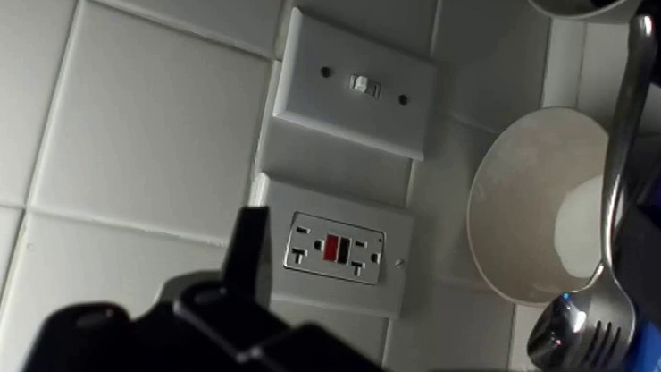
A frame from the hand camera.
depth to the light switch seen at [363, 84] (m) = 0.401
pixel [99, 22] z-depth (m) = 0.336
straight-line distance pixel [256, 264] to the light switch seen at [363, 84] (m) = 0.286
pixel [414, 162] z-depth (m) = 0.437
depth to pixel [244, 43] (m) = 0.377
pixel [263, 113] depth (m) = 0.382
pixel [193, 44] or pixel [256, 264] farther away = pixel [193, 44]
